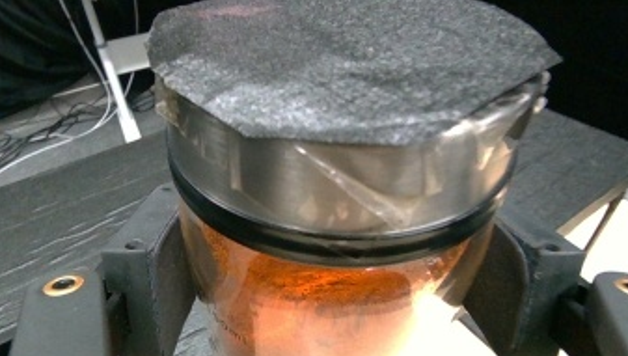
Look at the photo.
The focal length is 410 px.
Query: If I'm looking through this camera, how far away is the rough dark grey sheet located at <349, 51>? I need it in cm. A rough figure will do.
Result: 6 centimeters
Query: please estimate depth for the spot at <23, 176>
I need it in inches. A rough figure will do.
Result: 62 inches
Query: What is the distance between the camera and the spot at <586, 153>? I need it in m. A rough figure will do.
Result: 0.24 meters
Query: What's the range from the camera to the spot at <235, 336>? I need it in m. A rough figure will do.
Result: 0.08 meters
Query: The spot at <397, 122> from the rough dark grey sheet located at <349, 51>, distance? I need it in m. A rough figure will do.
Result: 0.02 meters
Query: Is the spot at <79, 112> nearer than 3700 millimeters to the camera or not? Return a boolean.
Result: True
